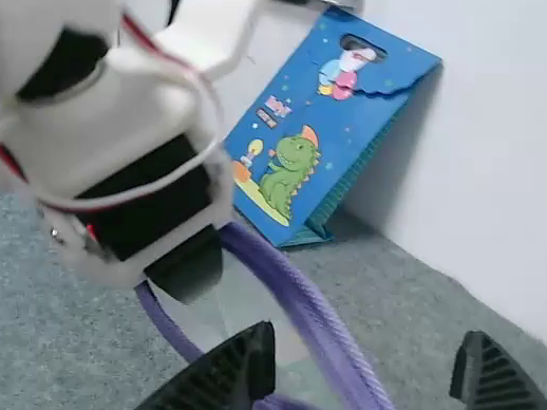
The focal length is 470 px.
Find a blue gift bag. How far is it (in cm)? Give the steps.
Position in the image: (300, 147)
Edge pixels: (255, 225), (377, 29)
Span in pixels = √((377 − 255)² + (225 − 29)²) = 231 px
Real span ≈ 25.8 cm
Distance = focal length × real span / span in pixels = 470 × 25.8 / 231 = 52.5 cm
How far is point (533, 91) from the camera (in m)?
0.428
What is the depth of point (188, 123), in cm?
12.5
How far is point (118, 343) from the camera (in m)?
0.372
